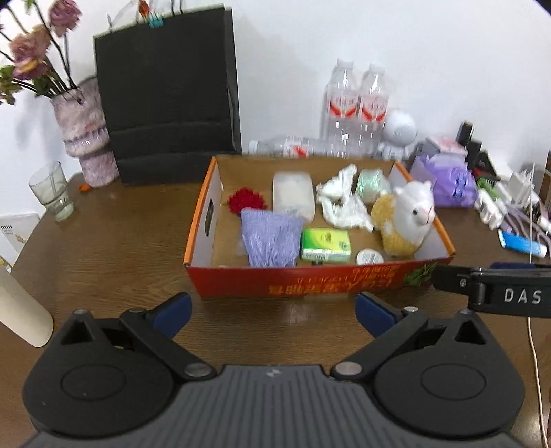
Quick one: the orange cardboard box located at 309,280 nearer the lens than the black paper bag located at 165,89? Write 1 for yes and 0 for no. 1
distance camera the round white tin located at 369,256 around 342 millimeters
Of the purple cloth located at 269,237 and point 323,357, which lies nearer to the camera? point 323,357
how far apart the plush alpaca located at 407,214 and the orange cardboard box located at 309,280 around 143 millimeters
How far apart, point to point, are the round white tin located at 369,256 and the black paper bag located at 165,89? around 414 millimeters
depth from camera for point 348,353 around 260 millimeters
